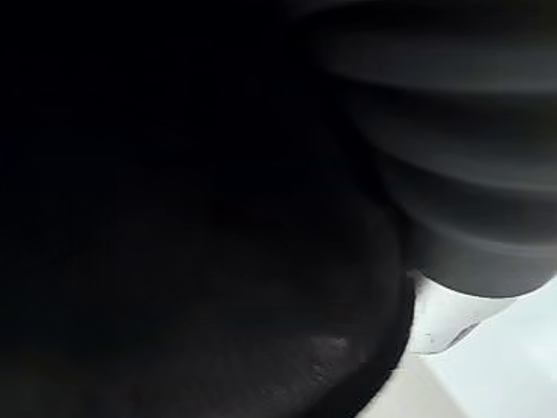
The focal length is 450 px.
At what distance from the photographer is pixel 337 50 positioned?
0.075 meters

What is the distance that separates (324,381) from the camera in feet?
0.235

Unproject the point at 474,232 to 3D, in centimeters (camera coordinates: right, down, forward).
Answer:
(3.2, 0.4, 7.9)

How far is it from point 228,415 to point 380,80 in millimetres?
55

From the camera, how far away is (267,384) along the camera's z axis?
0.221ft

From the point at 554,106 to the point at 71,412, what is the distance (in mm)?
78

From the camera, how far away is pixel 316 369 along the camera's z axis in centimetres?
7.1

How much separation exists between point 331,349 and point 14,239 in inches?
2.09

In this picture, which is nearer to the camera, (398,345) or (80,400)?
(80,400)

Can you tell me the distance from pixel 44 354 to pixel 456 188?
0.068 meters

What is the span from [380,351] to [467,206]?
0.028 m

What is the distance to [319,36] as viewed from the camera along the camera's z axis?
7.5 cm

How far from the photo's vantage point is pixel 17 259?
2.55 inches

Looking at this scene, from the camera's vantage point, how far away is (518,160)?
0.072 m

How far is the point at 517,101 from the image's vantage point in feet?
0.227

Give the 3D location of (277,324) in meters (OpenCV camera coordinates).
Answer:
(0.000, 0.018, 0.072)

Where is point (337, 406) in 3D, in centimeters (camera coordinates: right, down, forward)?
(1.0, 3.2, 7.2)

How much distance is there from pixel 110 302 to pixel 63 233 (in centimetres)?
1.3

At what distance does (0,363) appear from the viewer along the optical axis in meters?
0.058
